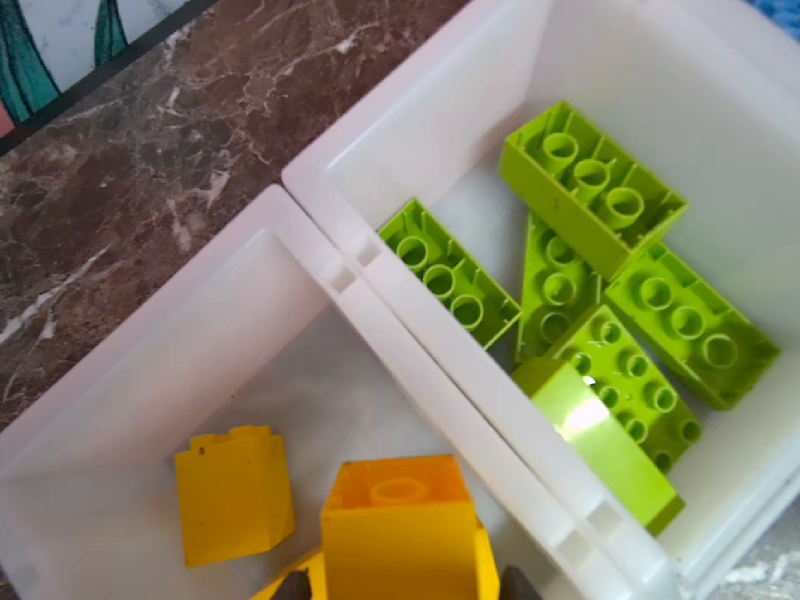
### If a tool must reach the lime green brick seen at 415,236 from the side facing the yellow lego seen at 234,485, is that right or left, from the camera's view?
left

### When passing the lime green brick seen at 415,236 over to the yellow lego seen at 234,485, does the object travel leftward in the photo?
yes

